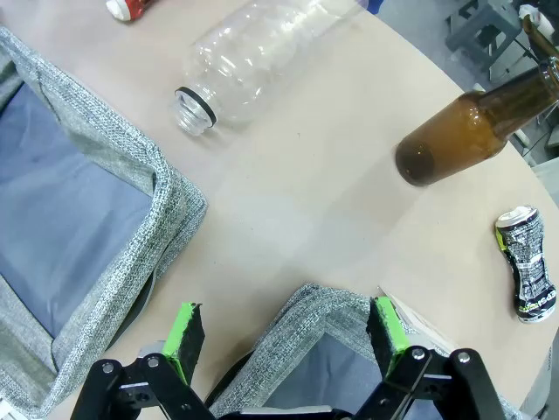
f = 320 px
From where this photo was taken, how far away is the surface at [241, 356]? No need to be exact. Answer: 25 cm.
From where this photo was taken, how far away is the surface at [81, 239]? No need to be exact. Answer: 24 cm.
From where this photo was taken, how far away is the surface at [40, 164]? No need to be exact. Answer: 24 cm.
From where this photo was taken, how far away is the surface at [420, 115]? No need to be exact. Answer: 31 cm.
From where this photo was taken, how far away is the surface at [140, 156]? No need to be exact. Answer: 16 cm.
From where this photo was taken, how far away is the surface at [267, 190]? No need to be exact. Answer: 27 cm.
